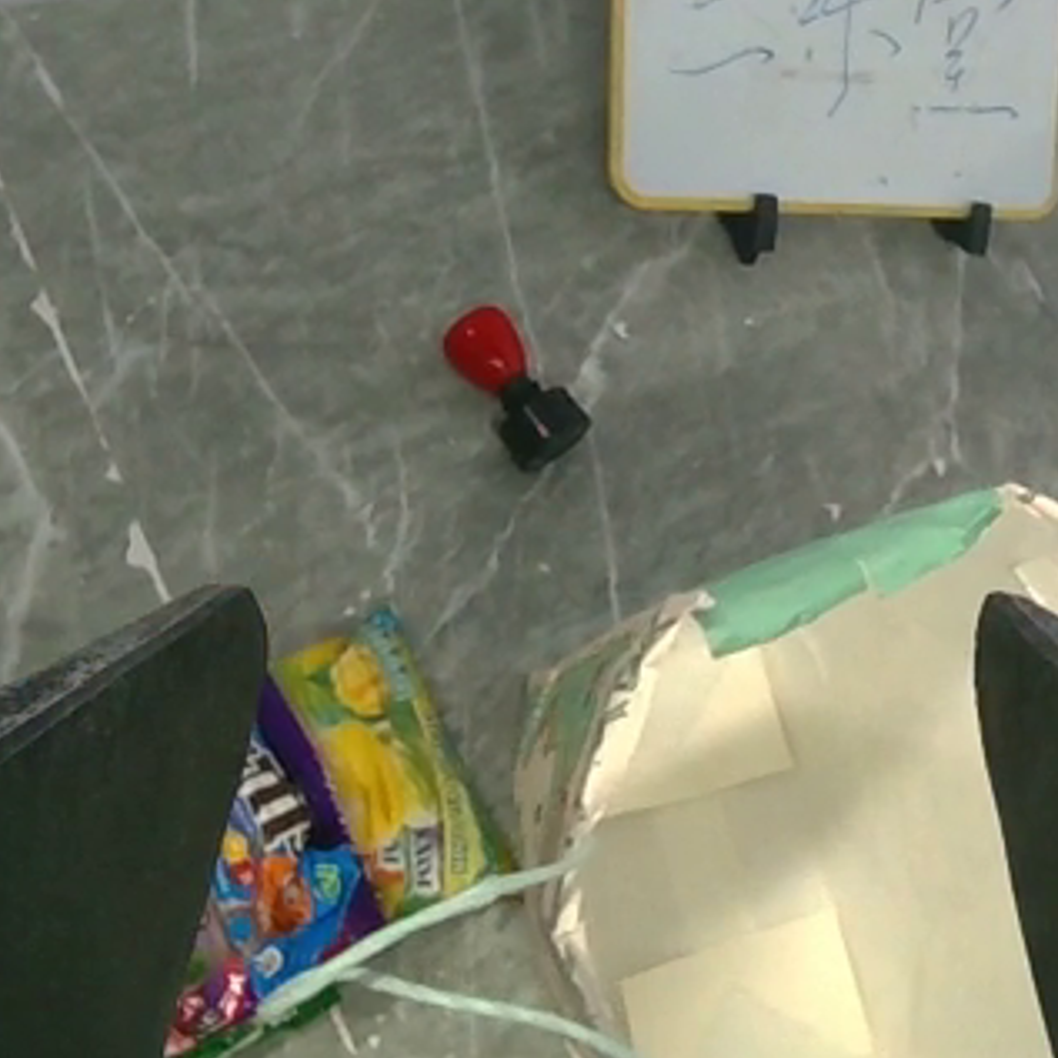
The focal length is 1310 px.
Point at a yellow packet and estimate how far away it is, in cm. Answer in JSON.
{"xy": [355, 692], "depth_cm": 53.3}
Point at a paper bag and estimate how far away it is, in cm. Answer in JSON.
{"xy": [712, 749], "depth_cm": 57.8}
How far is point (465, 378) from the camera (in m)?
0.64
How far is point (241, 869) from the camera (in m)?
0.45
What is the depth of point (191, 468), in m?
0.58
